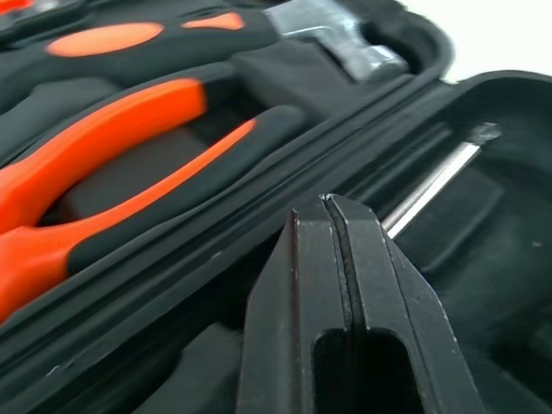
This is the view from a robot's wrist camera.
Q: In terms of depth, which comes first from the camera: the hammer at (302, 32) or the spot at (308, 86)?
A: spot at (308, 86)
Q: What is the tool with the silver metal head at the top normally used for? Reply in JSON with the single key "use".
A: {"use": "driving in nails"}
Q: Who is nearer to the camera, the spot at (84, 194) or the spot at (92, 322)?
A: spot at (92, 322)
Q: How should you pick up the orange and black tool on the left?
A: Grip it firmly by its handles.
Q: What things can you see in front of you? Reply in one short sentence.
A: I can see a hammer, an orange and black hand tool and a thin metal rod in a black tool case.
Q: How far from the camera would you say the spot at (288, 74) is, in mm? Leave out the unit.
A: 143
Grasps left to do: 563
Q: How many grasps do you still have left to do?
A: 563 grasps
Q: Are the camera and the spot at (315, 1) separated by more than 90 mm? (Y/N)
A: Y
